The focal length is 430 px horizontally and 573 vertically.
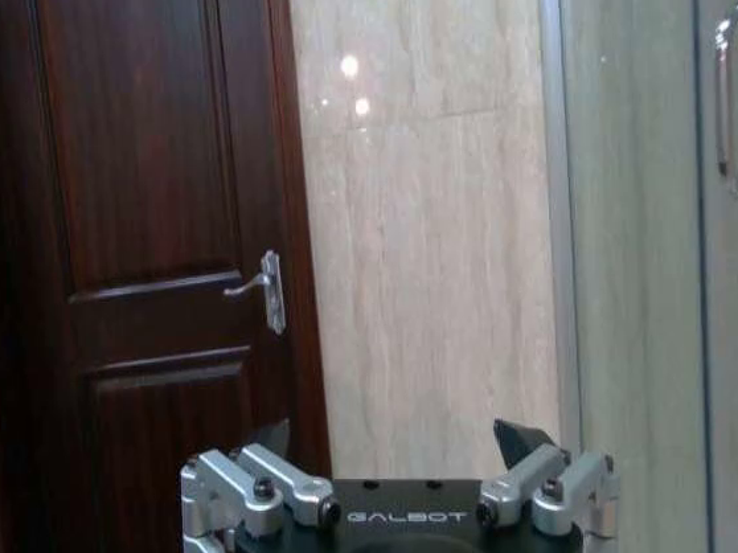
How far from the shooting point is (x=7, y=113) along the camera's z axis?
1.074 m

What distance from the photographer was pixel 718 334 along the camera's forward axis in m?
0.516

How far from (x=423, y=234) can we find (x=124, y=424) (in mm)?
848

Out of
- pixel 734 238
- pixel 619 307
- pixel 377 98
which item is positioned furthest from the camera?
pixel 377 98

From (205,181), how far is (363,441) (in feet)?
1.985

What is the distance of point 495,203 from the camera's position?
0.936 meters

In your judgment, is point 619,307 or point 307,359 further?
point 307,359

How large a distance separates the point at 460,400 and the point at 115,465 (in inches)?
35.35

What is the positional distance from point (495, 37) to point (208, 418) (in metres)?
0.960

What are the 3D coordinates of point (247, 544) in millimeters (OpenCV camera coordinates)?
(-36, 60, 126)

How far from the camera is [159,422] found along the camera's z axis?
1.101 metres

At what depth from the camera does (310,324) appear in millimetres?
940

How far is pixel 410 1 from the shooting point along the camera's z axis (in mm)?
928

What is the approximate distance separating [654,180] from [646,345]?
7.63 inches

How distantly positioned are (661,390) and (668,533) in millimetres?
162

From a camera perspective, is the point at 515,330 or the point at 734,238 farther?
the point at 515,330

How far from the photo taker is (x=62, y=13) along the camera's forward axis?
105.3 centimetres

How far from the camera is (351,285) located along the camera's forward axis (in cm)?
96.0

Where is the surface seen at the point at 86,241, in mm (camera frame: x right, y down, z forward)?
(-712, -66, 1084)

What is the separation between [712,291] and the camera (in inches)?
20.43

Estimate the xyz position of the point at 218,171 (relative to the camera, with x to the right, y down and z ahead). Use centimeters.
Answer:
(-36.7, -19.2, 105.9)

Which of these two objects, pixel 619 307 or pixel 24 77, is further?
pixel 24 77

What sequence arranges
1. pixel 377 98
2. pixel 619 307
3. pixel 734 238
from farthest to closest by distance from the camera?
pixel 377 98
pixel 619 307
pixel 734 238
